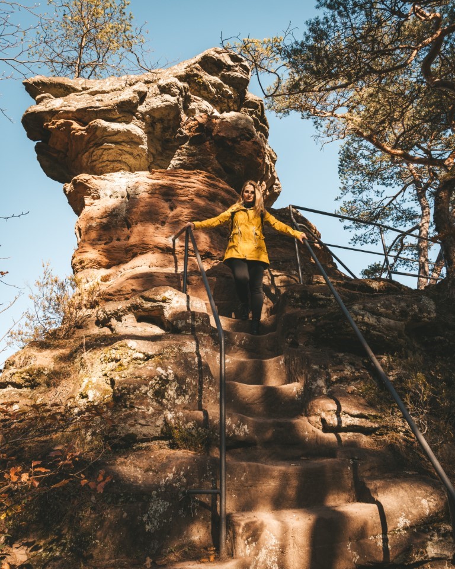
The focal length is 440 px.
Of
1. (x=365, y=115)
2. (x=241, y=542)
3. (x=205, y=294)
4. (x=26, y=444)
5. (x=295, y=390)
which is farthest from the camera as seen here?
(x=365, y=115)

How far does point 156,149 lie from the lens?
7871 millimetres

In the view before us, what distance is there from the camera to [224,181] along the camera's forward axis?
26.5 ft

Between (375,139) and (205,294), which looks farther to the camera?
(375,139)

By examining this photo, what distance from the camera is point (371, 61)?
753cm

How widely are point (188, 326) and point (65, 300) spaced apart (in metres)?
1.79

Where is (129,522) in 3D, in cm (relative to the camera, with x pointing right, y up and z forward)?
(-63, -153, 286)

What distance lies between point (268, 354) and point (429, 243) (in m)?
11.8

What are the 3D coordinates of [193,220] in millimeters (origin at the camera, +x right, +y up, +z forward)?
(-536, 1012, 7000)

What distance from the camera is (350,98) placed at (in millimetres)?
9547

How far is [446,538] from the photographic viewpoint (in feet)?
9.37

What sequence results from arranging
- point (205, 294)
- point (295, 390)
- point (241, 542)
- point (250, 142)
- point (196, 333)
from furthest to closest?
point (250, 142) → point (205, 294) → point (196, 333) → point (295, 390) → point (241, 542)

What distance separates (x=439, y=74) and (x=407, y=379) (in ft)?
20.0

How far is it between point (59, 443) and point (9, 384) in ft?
3.67

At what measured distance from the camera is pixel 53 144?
793 cm

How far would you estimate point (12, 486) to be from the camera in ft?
9.37

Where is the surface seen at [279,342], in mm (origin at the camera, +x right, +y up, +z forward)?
(582, -648, 4934)

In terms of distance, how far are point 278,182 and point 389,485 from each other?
818 cm

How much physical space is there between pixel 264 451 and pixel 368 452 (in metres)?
0.81

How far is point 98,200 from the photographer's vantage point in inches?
284

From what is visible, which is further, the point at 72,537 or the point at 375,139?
the point at 375,139

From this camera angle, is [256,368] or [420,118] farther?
[420,118]

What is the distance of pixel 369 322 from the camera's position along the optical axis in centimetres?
457
